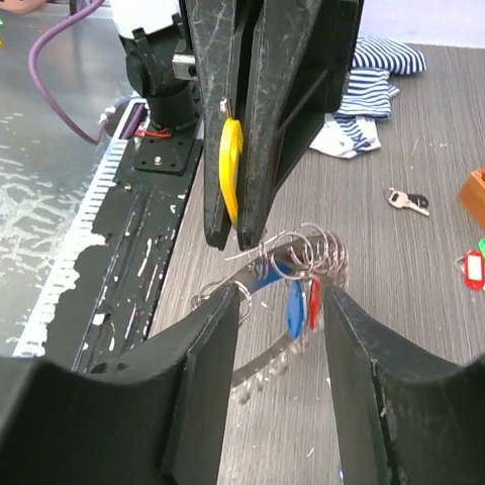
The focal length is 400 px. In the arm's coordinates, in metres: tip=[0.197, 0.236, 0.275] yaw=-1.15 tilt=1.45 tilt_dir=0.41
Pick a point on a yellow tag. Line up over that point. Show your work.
Yellow tag: pixel (232, 131)
Going straight down, the gripper lands at: (268, 419)
Error right in the image ≈ -0.016 m
Error up in the image ≈ 0.023 m
Image right, in the arm's axes = (cos(yaw), sin(yaw)) = (cos(-1.15), sin(-1.15)) = (0.408, -0.913)
Image up, in the arm's axes = (-sin(yaw), cos(yaw)) = (0.913, 0.408)
Move = error right × image right + error up × image up = -0.016 × (0.408, -0.913) + 0.023 × (0.913, 0.408) = (0.014, 0.024) m
New position = tip + move = (0.197, 0.236) + (0.014, 0.024) = (0.211, 0.260) m
Distance to move = √(0.014² + 0.024²) = 0.028 m
Lined up before moving (within 0.02 m)? 0.028 ≥ 0.02, so no
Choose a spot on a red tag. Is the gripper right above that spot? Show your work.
Red tag: pixel (475, 263)
Going straight down, the gripper lands at: (268, 419)
Error right in the image ≈ 0.233 m
Error up in the image ≈ 0.166 m
Image right, in the arm's axes = (cos(yaw), sin(yaw)) = (cos(-1.15), sin(-1.15)) = (0.408, -0.913)
Image up, in the arm's axes = (-sin(yaw), cos(yaw)) = (0.913, 0.408)
Move = error right × image right + error up × image up = 0.233 × (0.408, -0.913) + 0.166 × (0.913, 0.408) = (0.247, -0.145) m
New position = tip + move = (0.197, 0.236) + (0.247, -0.145) = (0.444, 0.091) m
Distance to move = √(0.247² + (-0.145)²) = 0.286 m
Lined up (within 0.02 m)? 0.286 ≥ 0.02, so no
